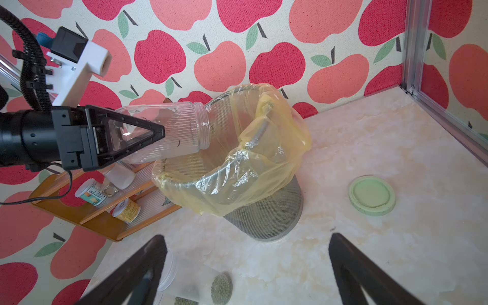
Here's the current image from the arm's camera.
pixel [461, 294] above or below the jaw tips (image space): below
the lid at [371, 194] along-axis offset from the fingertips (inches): 9
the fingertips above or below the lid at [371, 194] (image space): below
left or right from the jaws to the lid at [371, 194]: right
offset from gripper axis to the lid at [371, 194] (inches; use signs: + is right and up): 10, -6
